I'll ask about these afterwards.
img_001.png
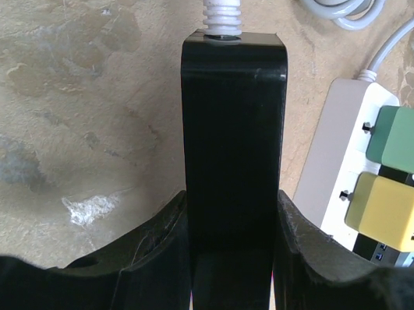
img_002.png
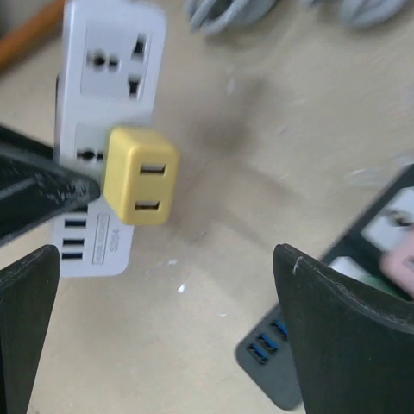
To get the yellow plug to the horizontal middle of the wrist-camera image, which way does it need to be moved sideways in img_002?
Right
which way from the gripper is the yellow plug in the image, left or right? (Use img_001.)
Right
